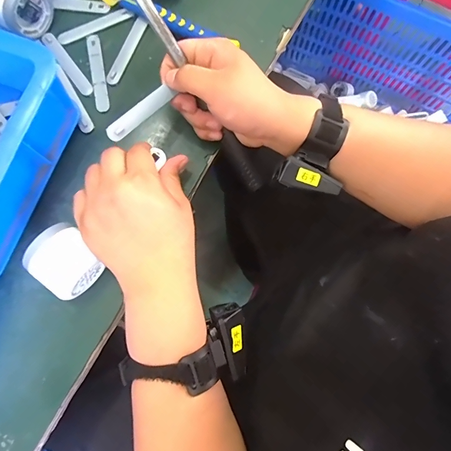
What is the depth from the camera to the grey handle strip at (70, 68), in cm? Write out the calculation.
Edge pixels: (44, 34), (90, 94)
Real size across the line of sight ≈ 8.8 cm
Size in pixels = √((90 − 44)² + (94 − 34)²) = 76 px
Focal length ≈ 340 px
Distance = focal length × real size / size in pixels = 340 × 8.8 / 76 = 39.4 cm
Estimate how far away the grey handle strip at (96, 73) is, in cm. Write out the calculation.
Edge pixels: (91, 34), (103, 112)
Real size across the line of sight ≈ 9.1 cm
Size in pixels = √((103 − 91)² + (112 − 34)²) = 79 px
Distance = focal length × real size / size in pixels = 340 × 9.1 / 79 = 39.2 cm
